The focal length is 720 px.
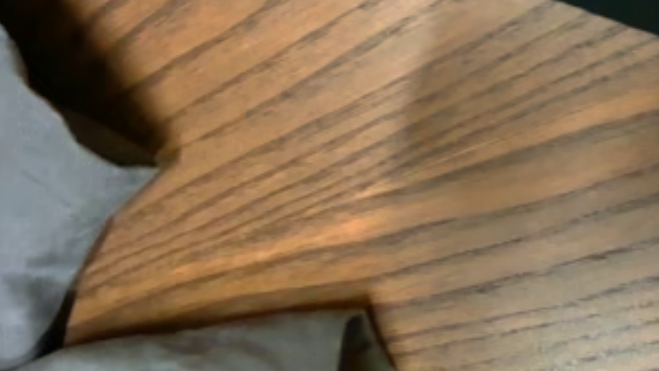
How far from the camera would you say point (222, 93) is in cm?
17.4

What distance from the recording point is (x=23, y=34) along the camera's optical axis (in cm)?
19.2

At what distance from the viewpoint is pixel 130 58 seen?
181 millimetres

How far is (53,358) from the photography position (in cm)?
23.0

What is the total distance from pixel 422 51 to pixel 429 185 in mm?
31

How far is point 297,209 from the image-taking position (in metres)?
0.178

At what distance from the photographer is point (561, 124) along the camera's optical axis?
141 mm

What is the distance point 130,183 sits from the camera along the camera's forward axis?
0.613ft

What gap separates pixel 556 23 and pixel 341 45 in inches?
1.83

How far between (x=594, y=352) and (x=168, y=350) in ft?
0.384

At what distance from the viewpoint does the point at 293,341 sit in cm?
18.9

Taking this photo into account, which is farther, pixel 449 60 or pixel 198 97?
pixel 198 97

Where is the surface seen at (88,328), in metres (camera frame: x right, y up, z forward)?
(-0.071, -0.043, 0.229)

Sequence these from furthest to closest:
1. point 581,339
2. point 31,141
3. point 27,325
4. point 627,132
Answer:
point 27,325
point 31,141
point 581,339
point 627,132

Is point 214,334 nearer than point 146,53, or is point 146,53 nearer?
point 146,53

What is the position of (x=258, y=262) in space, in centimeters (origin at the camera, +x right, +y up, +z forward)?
(-1.7, -2.0, 19.0)

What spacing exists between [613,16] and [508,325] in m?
0.077

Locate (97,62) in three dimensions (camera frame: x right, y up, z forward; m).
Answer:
(-0.055, 0.030, 0.186)

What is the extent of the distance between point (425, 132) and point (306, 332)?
6.4 cm

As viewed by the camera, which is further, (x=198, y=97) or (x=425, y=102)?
(x=198, y=97)

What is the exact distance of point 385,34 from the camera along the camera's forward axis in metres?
0.150

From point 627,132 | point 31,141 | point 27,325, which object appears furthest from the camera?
point 27,325

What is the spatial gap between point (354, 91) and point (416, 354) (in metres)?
0.070
